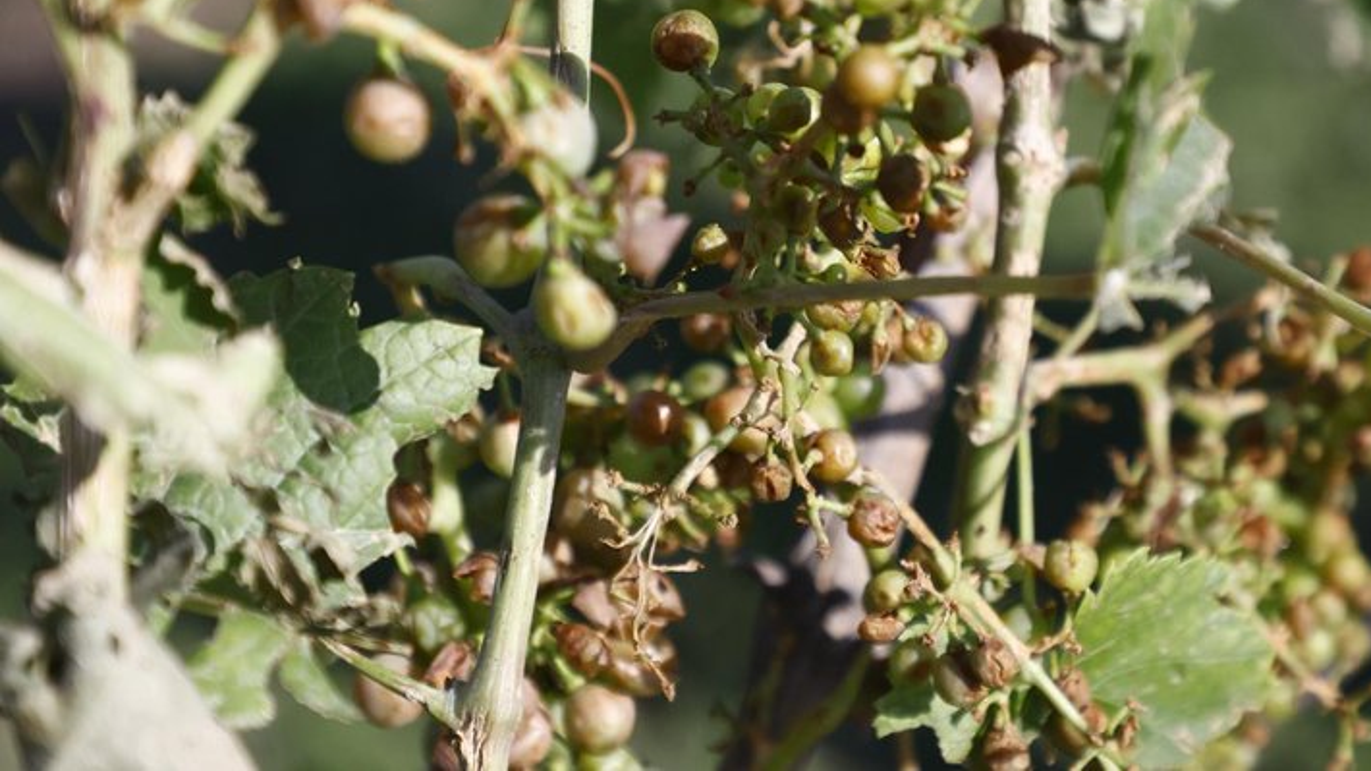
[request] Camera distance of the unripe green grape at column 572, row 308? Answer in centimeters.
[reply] 37.1 centimeters
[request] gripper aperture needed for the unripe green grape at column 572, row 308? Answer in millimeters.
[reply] 10 millimeters
